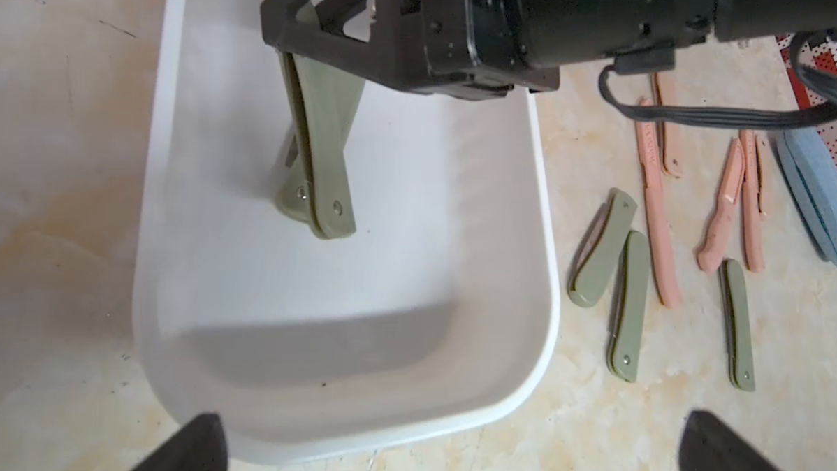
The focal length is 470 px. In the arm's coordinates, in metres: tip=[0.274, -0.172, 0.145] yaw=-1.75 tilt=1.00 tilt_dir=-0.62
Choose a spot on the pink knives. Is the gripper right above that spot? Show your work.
Pink knives: at (659, 220)
Spot straight below the gripper: (277, 409)
Error right in the image ≈ 0.278 m
Error up in the image ≈ 0.119 m
Image right, in the arm's axes = (cos(yaw), sin(yaw)) = (cos(-1.75), sin(-1.75)) = (-0.178, -0.984)
Image up, in the arm's axes = (-sin(yaw), cos(yaw)) = (0.984, -0.178)
Move = error right · image right + error up · image up = 0.278 · (-0.178, -0.984) + 0.119 · (0.984, -0.178) = (0.068, -0.295) m
Goal = tip + move = (0.274, -0.172) + (0.068, -0.295) = (0.342, -0.467) m
Length of the move = √(0.068² + (-0.295)²) = 0.303 m
Lined up (within 0.02 m)? 0.303 ≥ 0.02, so no
